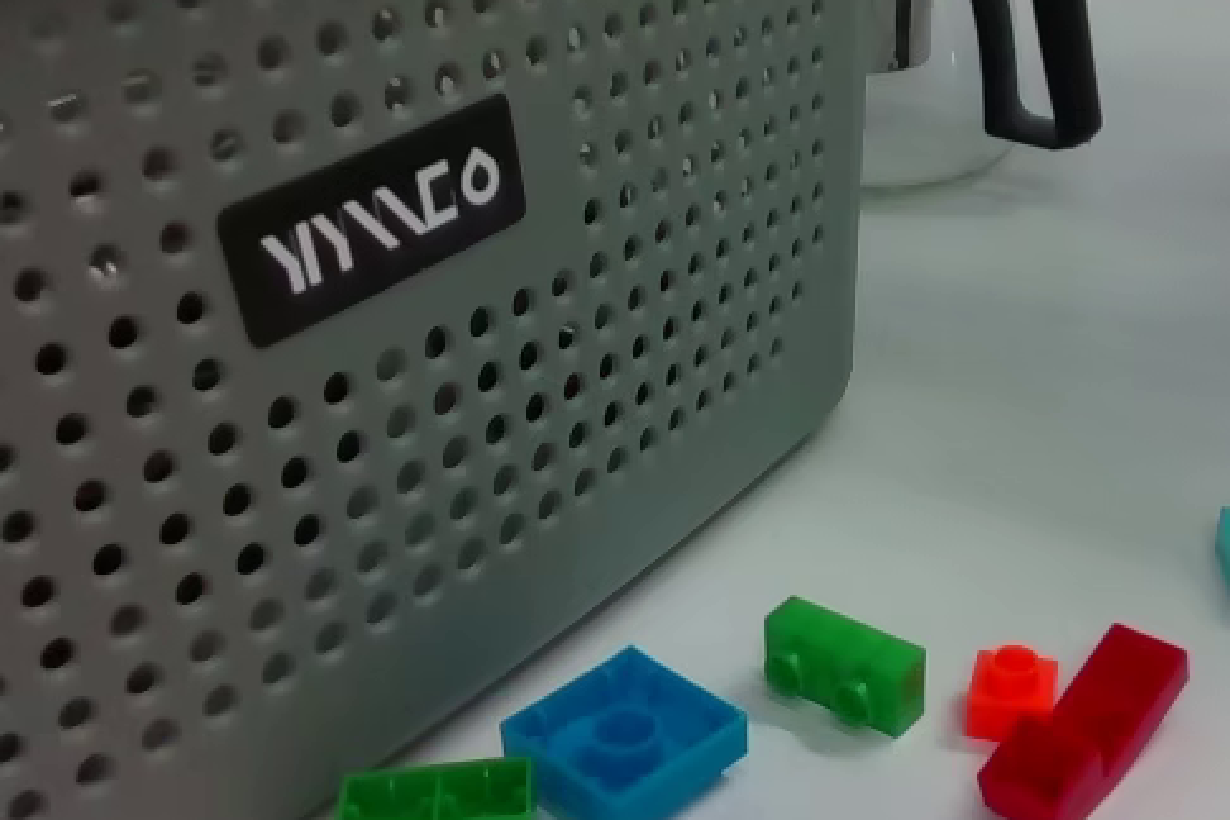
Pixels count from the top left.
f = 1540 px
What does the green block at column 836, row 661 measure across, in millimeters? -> 17 mm.
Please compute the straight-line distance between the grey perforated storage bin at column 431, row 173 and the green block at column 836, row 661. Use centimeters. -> 12 cm.
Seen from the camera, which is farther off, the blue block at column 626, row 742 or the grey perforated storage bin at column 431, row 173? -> The blue block.
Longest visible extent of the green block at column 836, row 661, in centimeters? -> 3 cm.
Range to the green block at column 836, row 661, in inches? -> 11 in.
